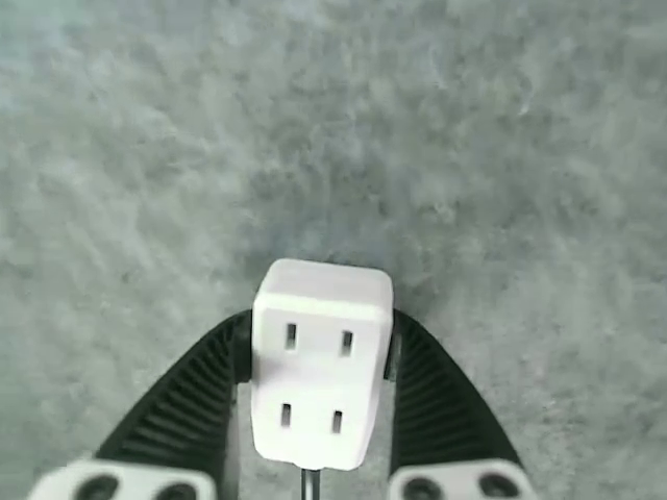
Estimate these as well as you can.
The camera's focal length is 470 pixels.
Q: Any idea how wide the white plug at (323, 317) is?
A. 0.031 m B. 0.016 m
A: A.
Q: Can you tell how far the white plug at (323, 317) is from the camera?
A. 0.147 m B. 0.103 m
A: B.
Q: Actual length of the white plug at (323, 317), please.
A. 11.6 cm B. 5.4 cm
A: B.
